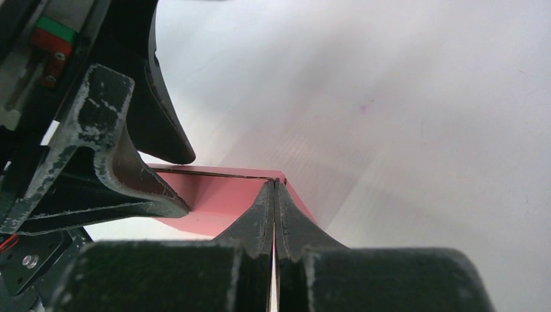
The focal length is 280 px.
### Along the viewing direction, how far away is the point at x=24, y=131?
9.1 cm

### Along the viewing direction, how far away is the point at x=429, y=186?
21.1 cm

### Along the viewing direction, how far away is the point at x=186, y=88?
36.2 cm

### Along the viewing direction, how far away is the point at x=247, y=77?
33.5 cm

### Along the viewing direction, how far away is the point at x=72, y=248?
29.0 cm

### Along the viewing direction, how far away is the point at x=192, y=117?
33.2 cm

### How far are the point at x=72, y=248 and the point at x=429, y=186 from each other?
34.8 cm

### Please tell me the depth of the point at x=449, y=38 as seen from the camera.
27.0 cm

